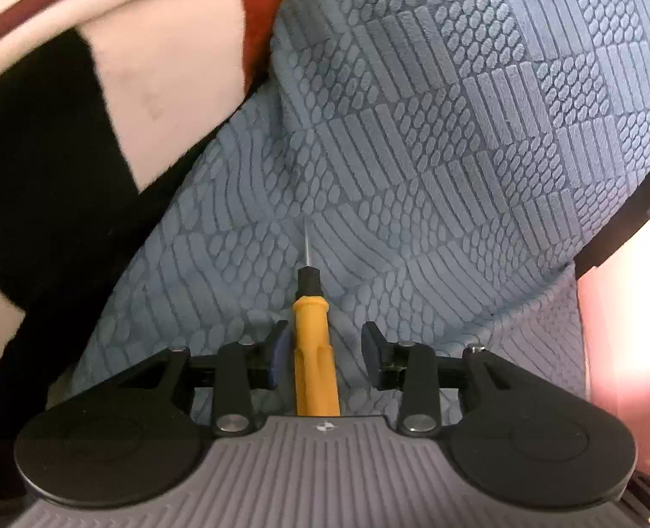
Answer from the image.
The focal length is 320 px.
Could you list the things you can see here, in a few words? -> screwdriver, textured fabric cover, patterned cloth, black gripper jaws
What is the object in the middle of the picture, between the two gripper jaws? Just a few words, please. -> a small screwdriver
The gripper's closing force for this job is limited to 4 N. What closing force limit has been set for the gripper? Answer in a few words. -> 4 N
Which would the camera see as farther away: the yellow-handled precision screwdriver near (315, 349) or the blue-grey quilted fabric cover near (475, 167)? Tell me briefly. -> The blue-grey quilted fabric cover.
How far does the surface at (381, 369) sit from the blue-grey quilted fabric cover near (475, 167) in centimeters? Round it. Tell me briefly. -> Around 21 centimetres.
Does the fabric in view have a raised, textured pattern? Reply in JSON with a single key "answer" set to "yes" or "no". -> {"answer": "yes"}
